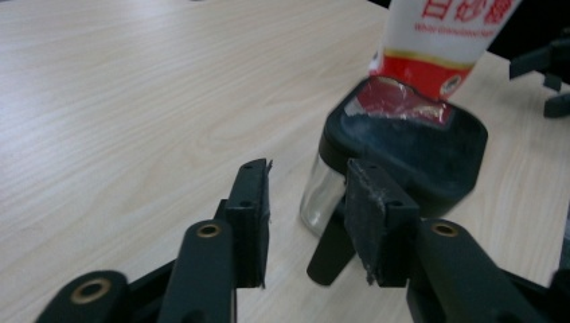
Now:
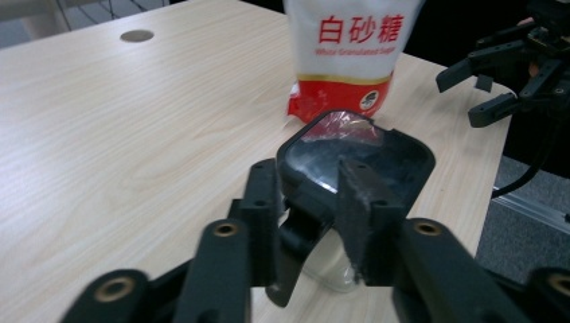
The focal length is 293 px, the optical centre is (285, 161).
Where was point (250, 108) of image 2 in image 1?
[318, 81]
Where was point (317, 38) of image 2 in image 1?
[421, 11]
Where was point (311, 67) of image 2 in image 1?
[403, 43]
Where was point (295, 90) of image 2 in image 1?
[374, 66]
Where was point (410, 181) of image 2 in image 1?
moved
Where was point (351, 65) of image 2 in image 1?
[446, 45]
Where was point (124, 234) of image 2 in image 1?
[208, 193]
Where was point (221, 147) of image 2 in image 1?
[294, 117]
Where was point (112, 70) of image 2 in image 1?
[174, 27]
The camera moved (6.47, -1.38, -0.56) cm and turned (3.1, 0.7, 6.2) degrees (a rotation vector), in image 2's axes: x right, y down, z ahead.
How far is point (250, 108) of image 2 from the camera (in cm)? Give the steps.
Same point in image 1: (318, 81)
Lens distortion: small
Corrected for the turn = (318, 81) rotated by (-3.1, -0.7, -6.2) degrees = (306, 95)
Parallax in x = 306 - 250 = 56 px
Pixels from centre = 306 - 285 = 21 px
Depth = (focal length * move right - pixels from centre * move ahead) / parallax = (293 * 6.47 - 21 * (-0.56)) / 56 = (1895.71 - (-11.76)) / 56 = 1907.47 / 56 = 34.1 cm
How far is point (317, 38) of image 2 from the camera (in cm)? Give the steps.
Same point in image 1: (421, 11)
Lens distortion: small
Corrected for the turn = (421, 11) rotated by (-3.1, -0.7, -6.2) degrees = (398, 18)
Parallax in x = 398 - 317 = 81 px
Pixels from centre = 398 - 285 = 113 px
Depth = (focal length * move right - pixels from centre * move ahead) / parallax = (293 * 6.47 - 113 * (-0.56)) / 81 = (1895.71 - (-63.28)) / 81 = 1958.99 / 81 = 24.2 cm
